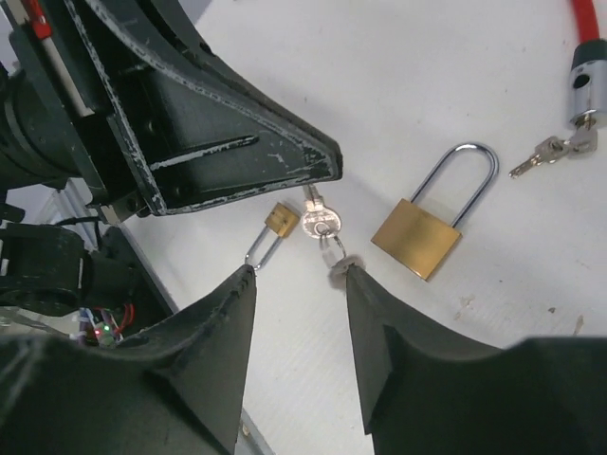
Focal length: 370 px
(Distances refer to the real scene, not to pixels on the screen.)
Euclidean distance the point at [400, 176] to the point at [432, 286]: 0.100 meters
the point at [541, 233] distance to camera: 0.259 meters
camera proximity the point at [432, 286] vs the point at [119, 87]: The point at [119, 87]
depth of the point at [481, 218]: 0.282 meters
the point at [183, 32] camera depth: 0.160 meters
